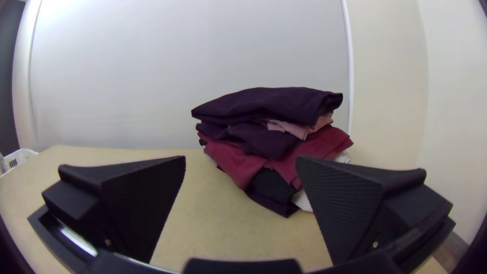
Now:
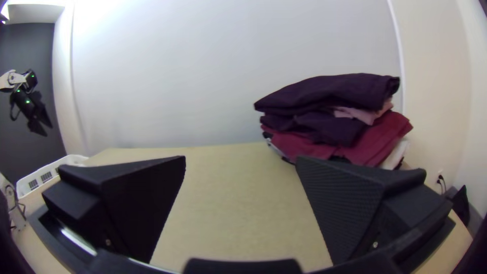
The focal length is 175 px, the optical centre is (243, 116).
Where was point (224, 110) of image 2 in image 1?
[166, 115]
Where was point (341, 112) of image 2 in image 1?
[274, 125]
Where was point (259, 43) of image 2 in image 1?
[206, 50]
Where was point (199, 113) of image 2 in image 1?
[141, 116]
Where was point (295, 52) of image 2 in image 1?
[241, 62]
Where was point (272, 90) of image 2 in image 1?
[213, 98]
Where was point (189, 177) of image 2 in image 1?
hidden
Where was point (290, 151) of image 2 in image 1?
[221, 161]
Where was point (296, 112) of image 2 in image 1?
[229, 122]
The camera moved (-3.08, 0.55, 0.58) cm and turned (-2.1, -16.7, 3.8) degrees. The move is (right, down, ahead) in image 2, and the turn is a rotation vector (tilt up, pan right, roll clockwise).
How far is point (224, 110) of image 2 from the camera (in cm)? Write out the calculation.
Same point in image 1: (166, 115)
Lens distortion: too large to triangulate
Depth by eye ≈ 64.4 cm
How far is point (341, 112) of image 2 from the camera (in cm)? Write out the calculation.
Same point in image 1: (274, 125)
Lens distortion: too large to triangulate
Depth by eye ≈ 26.9 cm
